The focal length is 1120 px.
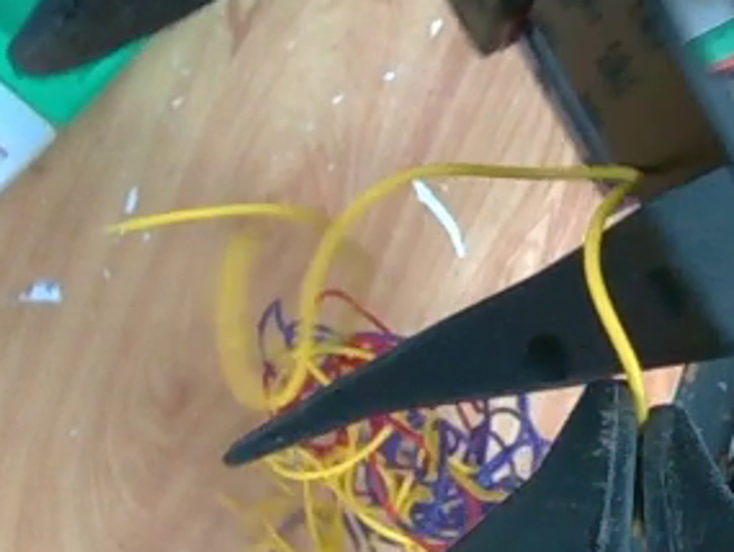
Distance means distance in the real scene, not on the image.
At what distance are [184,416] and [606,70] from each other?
0.286 metres

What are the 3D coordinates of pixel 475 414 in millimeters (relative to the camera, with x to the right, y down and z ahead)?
(41, 51, 418)

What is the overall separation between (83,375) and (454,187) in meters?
0.144

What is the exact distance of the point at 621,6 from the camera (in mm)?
140

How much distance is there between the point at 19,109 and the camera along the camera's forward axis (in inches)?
14.75

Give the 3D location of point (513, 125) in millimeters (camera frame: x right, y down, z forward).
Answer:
(57, -58, 428)

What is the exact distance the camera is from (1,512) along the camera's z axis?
408 millimetres

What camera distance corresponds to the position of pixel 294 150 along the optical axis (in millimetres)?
422

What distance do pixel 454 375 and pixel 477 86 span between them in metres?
0.267

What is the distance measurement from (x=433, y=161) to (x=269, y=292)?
0.076 meters

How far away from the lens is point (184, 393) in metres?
0.414

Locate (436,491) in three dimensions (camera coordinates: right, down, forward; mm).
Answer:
(27, 79, 414)

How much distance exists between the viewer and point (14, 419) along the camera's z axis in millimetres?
410

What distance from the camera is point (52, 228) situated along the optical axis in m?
0.414

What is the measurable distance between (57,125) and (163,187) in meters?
0.045

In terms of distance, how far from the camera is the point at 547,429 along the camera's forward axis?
1.381 feet

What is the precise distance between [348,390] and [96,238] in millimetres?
240

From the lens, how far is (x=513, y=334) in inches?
6.56
